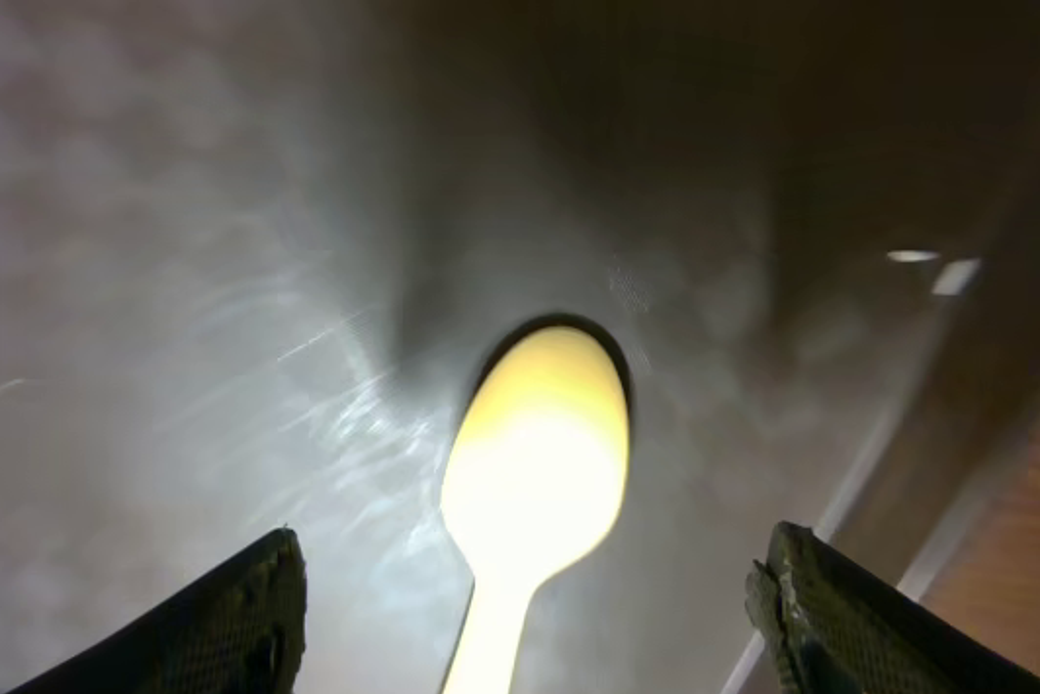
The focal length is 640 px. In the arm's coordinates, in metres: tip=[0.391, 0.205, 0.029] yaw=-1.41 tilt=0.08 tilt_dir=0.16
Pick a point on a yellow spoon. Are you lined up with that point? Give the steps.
Yellow spoon: pixel (538, 456)
Spot straight below the gripper: (521, 489)
Offset right in the image ≈ 0.003 m
Offset up in the image ≈ 0.007 m
Image right, in the arm's axes = (cos(yaw), sin(yaw)) = (cos(-1.41), sin(-1.41)) = (0.160, -0.987)
Image up, in the arm's axes = (-sin(yaw), cos(yaw)) = (0.987, 0.160)
Move = offset right × image right + offset up × image up = 0.003 × (0.160, -0.987) + 0.007 × (0.987, 0.160) = (0.007, -0.002) m
New position = tip + move = (0.391, 0.205) + (0.007, -0.002) = (0.398, 0.203) m
Length of the move = √(0.007² + (-0.002)²) = 0.007 m
Lined up (within 0.02 m)? 0.007 < 0.02, so yes
